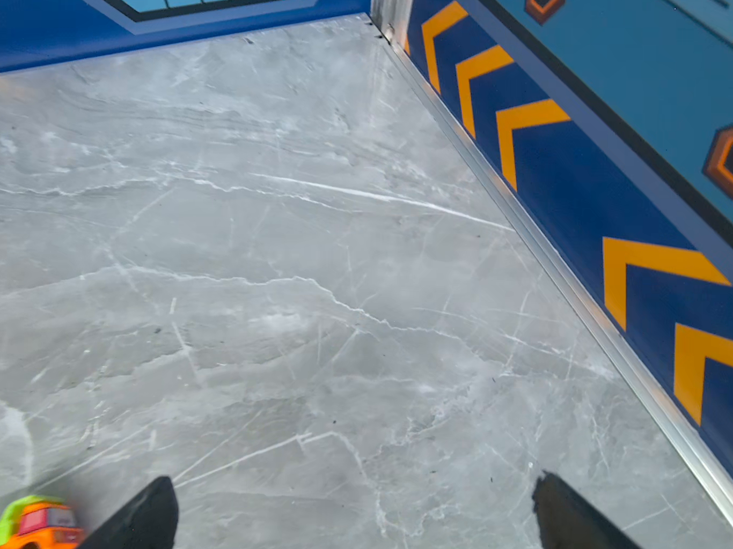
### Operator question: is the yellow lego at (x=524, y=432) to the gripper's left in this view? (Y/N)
I can't tell, because I don't see any yellow lego.

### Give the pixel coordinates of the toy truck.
(x=11, y=535)

